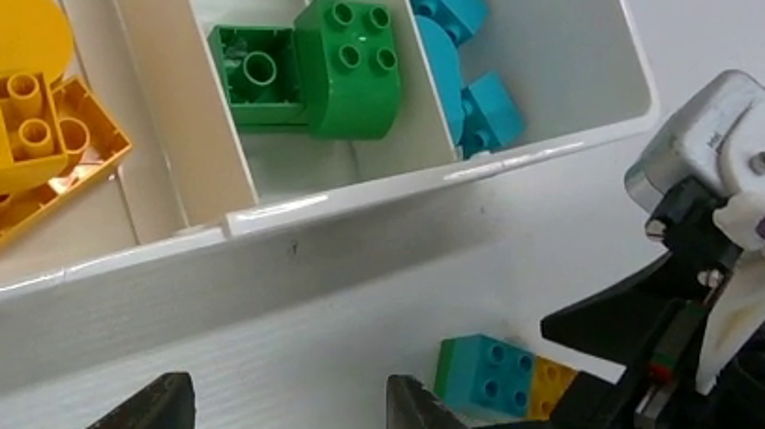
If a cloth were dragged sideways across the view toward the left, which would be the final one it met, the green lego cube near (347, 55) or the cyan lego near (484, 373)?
the green lego cube
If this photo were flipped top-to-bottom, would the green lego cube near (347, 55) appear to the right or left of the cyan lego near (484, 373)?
left
